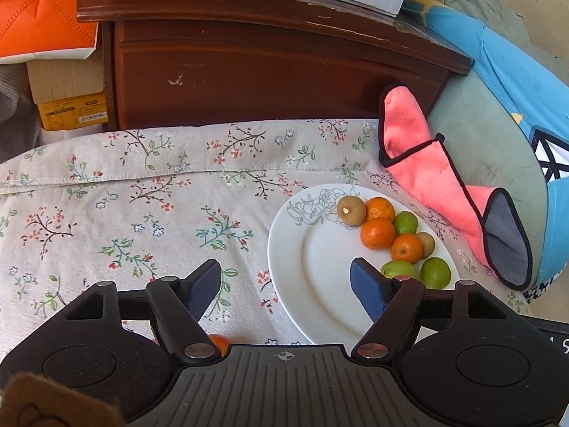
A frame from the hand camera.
<question>To set a sponge in the same half of the image as the orange at pixel (377, 233), should the robot put it in the left or right half?</question>
<answer>right</answer>
<question>To set a cup down right next to the floral cloth at pixel (131, 208), which side of the image should it go on, right or left?</question>
<answer>left</answer>
<question>Would panning the wrist camera slightly left bring the floral cloth at pixel (131, 208) nearer the image centre?</question>
<answer>yes</answer>
